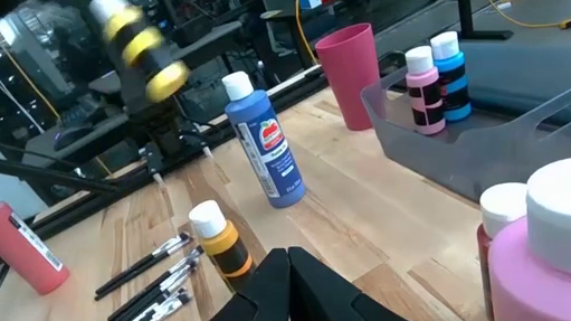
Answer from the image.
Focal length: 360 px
Q: Work out how long the blue bottle near (248, 109) is. I need it in centimetres. Digits only.
A: 16.5
Q: What's the blue bottle near (248, 109)'s width? I need it in centimetres. Digits only.
A: 4.5
Q: Looking at this photo, what's the depth of the blue bottle near (248, 109)? I need it in centimetres. Digits only.
A: 38.5
